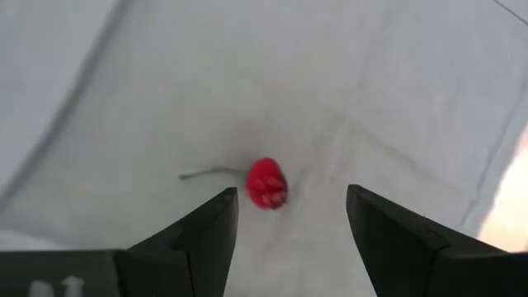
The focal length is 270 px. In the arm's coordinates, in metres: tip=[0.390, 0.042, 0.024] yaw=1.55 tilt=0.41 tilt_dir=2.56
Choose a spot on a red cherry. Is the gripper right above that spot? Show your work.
Red cherry: pixel (266, 185)
Going straight down, the gripper lands at: (280, 191)
Gap right in the picture ≈ -0.007 m
Gap up in the picture ≈ 0.003 m
Picture right, in the arm's axes = (cos(yaw), sin(yaw)) = (cos(1.55), sin(1.55)) = (0.021, 1.000)
Picture up, in the arm's axes = (-sin(yaw), cos(yaw)) = (-1.000, 0.021)
Move = gap right * picture right + gap up * picture up = -0.007 * (0.021, 1.000) + 0.003 * (-1.000, 0.021) = (-0.003, -0.007) m
Target = tip + move = (0.390, 0.042) + (-0.003, -0.007) = (0.387, 0.035) m
Length of the move = sqrt((-0.003)^2 + (-0.007)^2) = 0.008 m
Lined up (within 0.02 m)? 0.008 < 0.02, so yes
